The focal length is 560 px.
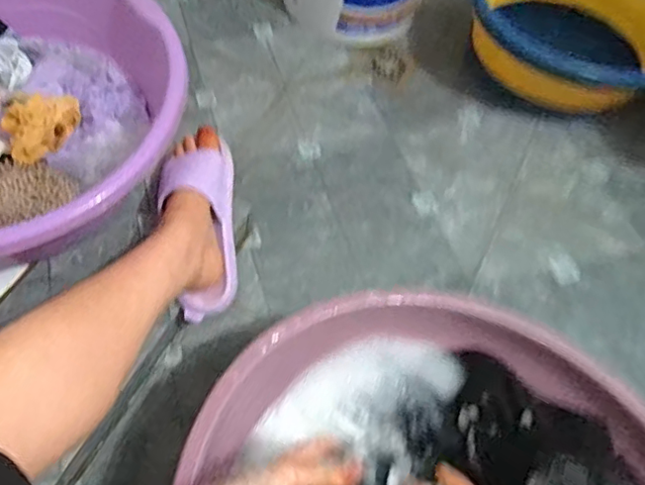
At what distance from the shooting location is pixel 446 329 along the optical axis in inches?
25.52

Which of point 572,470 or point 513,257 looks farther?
point 513,257

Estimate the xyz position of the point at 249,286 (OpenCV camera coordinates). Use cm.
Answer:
(-10.5, 6.0, 78.8)

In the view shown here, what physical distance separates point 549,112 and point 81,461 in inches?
37.21

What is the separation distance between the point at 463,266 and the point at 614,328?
198mm

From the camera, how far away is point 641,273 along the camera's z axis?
3.044ft

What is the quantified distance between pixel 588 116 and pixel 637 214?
19.8 centimetres

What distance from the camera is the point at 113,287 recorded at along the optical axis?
529 millimetres

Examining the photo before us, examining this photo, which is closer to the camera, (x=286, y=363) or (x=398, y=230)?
(x=286, y=363)

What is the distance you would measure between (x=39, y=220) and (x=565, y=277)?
2.362 feet

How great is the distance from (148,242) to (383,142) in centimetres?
49.9

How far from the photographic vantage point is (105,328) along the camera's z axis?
0.500 meters

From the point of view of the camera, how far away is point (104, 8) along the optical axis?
75.1 cm

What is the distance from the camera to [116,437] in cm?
66.7

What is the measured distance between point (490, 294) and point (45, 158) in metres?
0.631

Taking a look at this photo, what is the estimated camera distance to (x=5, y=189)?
601 millimetres

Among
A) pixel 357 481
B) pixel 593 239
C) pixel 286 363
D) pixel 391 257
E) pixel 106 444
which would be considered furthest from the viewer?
pixel 593 239

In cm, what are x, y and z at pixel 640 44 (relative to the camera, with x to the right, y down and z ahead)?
(53.2, -34.9, 108.4)

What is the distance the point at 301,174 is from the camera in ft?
2.985

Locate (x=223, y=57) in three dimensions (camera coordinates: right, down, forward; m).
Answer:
(-0.184, -0.341, 0.998)

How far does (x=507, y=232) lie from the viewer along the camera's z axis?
0.923 meters

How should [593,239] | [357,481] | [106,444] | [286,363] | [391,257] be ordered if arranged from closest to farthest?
1. [357,481]
2. [286,363]
3. [106,444]
4. [391,257]
5. [593,239]

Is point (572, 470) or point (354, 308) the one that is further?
point (354, 308)
